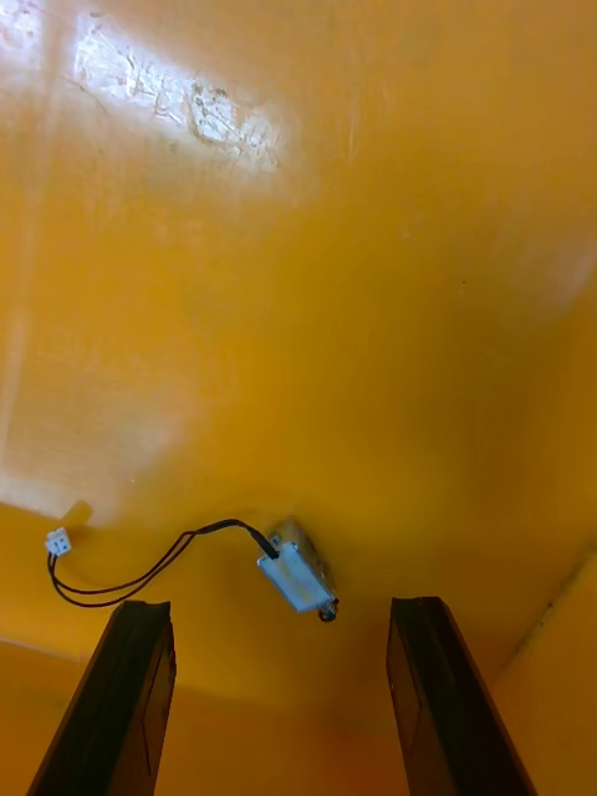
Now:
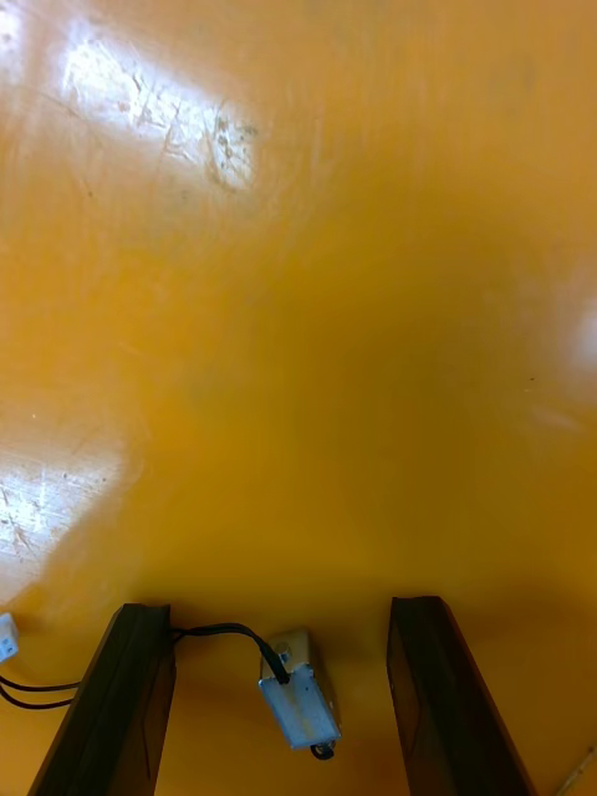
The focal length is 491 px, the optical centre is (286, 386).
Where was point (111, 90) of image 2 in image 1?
[111, 68]
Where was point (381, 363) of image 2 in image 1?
[337, 276]
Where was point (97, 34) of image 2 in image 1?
[97, 25]
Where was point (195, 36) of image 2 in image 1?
[172, 21]
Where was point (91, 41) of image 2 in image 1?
[93, 31]
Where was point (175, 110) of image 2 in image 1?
[161, 80]
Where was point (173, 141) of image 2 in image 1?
[161, 105]
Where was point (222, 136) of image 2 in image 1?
[198, 98]
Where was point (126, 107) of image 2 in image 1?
[123, 81]
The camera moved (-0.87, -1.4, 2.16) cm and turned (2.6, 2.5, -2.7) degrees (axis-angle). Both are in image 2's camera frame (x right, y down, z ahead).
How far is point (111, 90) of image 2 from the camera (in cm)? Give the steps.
In image 1: (111, 68)
Lens distortion: small
Without the rotation = (111, 68) rotated by (-2.6, -2.5, 2.7) degrees = (106, 86)
Disparity in x = 106 - 111 = -5 px, too small to triangulate
Depth ~ 6.8 cm
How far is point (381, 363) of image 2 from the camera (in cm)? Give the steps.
In image 1: (337, 276)
Lens distortion: small
Without the rotation = (337, 276) rotated by (-2.6, -2.5, 2.7) degrees = (320, 302)
Disparity in x = 320 - 381 = -61 px
Pixels from centre = 320 - 286 = 34 px
Depth = (focal length * move right - pixels from centre * move ahead) / disparity = (491 * (-0.87) - 34 * 2.16) / (-61) = (-427.17 - 73.44) / (-61) = -500.61 / (-61) = 8.2 cm
